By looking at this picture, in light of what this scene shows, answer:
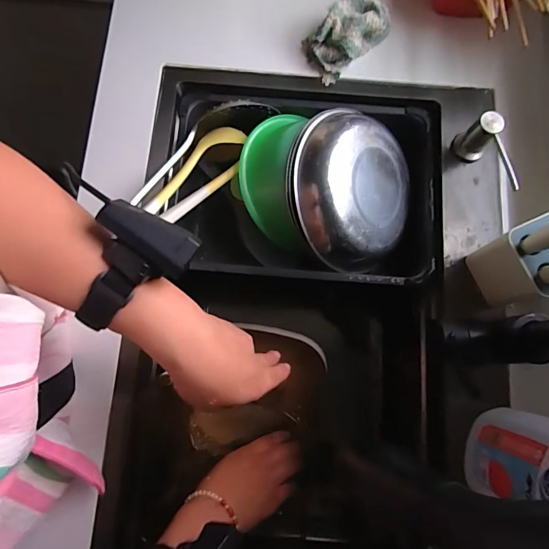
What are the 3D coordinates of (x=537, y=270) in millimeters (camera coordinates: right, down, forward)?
(254, -4, 382)

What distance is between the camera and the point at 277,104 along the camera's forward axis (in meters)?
0.546

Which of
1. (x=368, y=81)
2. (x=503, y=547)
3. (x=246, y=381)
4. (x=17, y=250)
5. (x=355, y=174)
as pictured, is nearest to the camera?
(x=503, y=547)

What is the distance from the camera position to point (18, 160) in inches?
10.93

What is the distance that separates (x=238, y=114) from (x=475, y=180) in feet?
1.073

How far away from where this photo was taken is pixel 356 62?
1.778ft

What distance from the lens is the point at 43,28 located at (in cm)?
68.2

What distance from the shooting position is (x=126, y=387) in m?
0.495

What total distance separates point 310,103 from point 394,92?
4.53 inches

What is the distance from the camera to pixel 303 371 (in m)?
0.573

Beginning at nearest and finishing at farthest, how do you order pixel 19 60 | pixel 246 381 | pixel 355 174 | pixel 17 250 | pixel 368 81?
1. pixel 17 250
2. pixel 246 381
3. pixel 355 174
4. pixel 368 81
5. pixel 19 60

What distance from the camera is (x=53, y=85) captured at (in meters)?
0.735

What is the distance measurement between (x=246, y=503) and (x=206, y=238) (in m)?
0.380

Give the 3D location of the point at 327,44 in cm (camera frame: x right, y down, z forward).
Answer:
(7.0, -30.3, 52.0)

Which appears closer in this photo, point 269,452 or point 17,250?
point 17,250

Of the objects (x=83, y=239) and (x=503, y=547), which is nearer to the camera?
(x=503, y=547)

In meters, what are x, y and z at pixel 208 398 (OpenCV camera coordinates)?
(-0.055, 0.105, 0.334)

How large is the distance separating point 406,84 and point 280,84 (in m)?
0.171

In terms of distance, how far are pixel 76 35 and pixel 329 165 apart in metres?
0.554

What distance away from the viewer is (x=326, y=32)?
1.685ft

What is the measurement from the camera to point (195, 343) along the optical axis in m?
0.308

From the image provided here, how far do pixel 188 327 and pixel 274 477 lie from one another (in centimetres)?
28.2

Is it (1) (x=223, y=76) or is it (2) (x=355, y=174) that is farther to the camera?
(1) (x=223, y=76)
